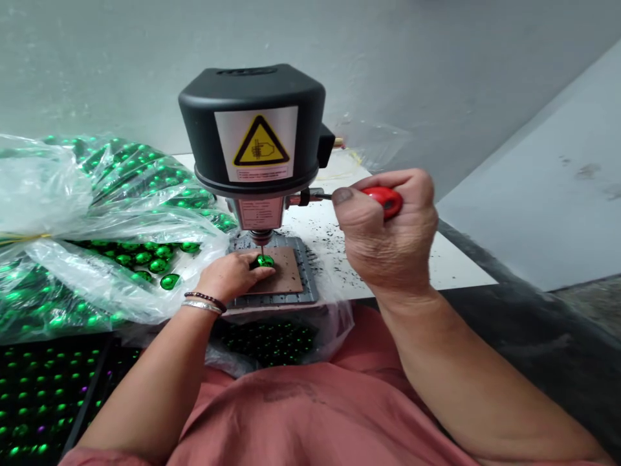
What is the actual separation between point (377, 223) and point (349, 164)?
2.143 feet

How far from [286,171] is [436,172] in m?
1.353

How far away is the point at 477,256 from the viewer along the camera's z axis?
1.407 m

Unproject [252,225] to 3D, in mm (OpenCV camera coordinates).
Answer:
(-57, -10, 195)

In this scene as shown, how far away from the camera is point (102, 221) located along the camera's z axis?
0.262 m

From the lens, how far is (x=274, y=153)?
0.350 ft

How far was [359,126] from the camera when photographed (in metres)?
0.740

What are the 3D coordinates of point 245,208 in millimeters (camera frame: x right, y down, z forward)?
(-56, -29, 169)

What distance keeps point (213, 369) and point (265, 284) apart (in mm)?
270

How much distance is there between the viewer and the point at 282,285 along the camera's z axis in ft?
1.060

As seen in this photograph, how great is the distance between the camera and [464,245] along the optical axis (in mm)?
1510

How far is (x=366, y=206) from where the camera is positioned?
0.432ft

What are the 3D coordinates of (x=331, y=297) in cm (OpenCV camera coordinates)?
(3.1, 14.0, 35.2)

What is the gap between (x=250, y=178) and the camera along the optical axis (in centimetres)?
11.4

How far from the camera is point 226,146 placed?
98 millimetres
